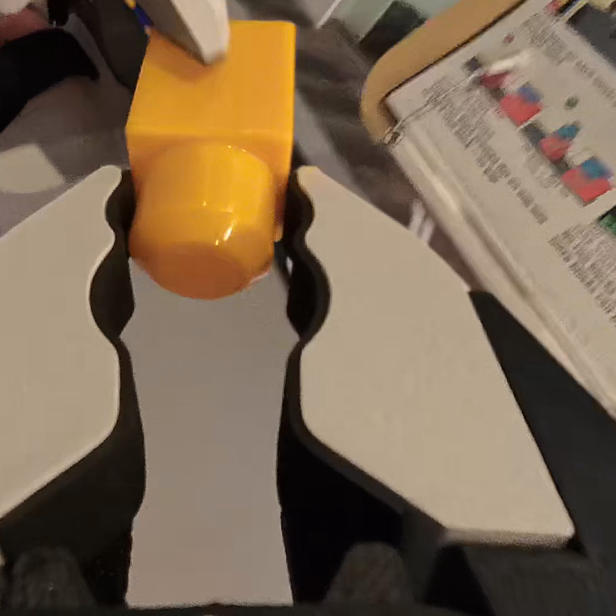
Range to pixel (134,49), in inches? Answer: 6.7 in
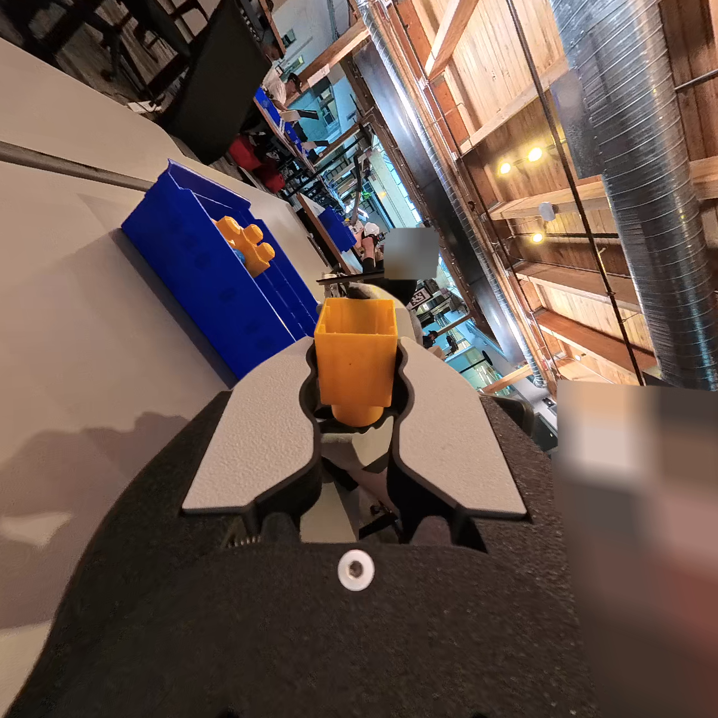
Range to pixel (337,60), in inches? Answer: 196.0 in
